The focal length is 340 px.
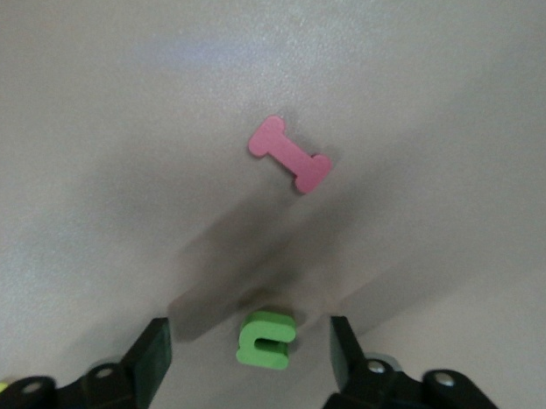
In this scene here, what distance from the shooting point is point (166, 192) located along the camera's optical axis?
140 mm

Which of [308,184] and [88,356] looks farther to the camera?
[88,356]

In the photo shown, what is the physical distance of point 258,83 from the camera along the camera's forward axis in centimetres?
13.0

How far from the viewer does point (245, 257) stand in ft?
0.485

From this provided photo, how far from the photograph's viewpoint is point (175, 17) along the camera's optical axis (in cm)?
12.4

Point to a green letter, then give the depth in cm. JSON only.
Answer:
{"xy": [266, 341], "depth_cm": 15.7}

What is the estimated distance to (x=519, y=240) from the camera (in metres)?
0.149

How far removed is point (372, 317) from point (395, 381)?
0.054 meters

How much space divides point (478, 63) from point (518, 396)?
0.162 meters

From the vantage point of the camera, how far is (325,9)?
12.4 centimetres

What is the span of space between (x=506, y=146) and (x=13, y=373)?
0.797 feet

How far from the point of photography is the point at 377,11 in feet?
0.409

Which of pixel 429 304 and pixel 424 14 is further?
pixel 429 304

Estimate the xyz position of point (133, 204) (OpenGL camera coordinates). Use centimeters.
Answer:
(-5.8, 0.0, -14.1)

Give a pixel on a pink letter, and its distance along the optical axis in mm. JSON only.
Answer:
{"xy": [288, 154], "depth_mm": 130}

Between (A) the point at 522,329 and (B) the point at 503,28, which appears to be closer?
(B) the point at 503,28

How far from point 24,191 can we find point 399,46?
0.525 ft

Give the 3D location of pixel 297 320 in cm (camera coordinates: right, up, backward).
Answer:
(1.1, -5.4, -15.6)

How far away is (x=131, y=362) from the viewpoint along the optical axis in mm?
116
